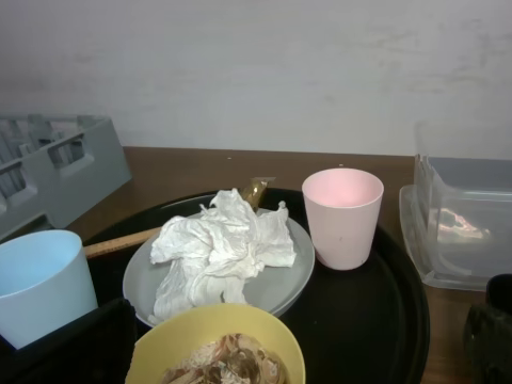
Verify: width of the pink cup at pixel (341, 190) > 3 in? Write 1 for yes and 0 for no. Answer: 0
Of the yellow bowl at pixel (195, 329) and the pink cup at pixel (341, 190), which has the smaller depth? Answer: yellow bowl
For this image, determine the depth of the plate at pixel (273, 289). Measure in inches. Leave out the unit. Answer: 13.0
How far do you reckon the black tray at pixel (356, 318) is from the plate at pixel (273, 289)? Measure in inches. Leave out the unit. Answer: 3.2
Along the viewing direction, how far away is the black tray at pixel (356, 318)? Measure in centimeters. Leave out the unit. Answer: 30.2
